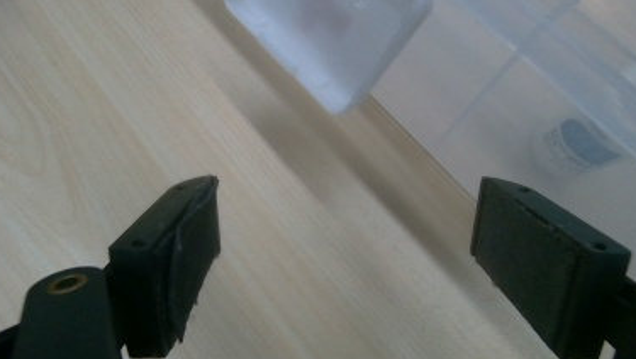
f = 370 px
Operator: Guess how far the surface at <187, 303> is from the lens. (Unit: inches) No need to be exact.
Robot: 3
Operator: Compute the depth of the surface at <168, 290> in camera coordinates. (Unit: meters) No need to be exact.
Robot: 0.07
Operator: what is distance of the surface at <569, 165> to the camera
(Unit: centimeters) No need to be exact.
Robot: 18
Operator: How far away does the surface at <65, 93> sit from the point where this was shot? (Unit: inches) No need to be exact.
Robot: 7
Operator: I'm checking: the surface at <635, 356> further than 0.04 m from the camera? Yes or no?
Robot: yes
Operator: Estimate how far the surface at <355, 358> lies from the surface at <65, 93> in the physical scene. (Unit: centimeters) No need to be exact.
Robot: 19
